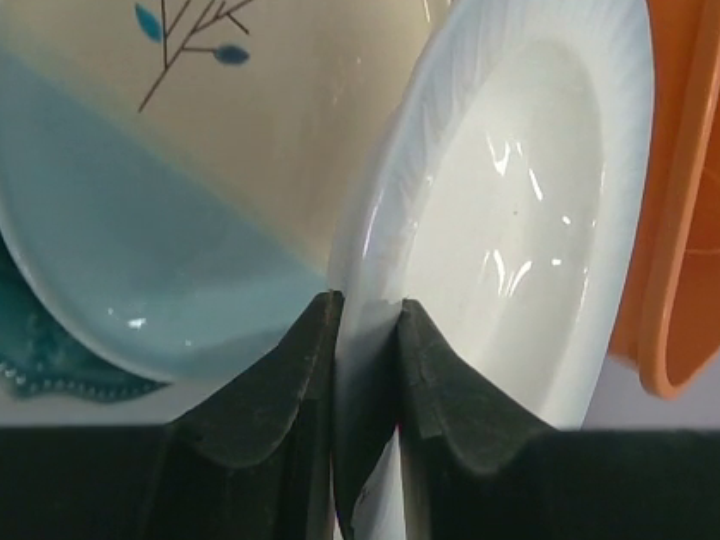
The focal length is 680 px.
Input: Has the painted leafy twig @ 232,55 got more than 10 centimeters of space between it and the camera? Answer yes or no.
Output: Yes
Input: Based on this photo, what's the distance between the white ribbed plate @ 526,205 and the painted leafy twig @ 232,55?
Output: About 10.9 centimeters
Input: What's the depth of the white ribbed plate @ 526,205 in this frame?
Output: About 21.2 centimeters
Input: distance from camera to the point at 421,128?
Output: About 12.4 centimeters
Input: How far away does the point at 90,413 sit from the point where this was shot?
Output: About 23.7 centimeters
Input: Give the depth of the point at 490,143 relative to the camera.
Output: About 19.0 centimeters
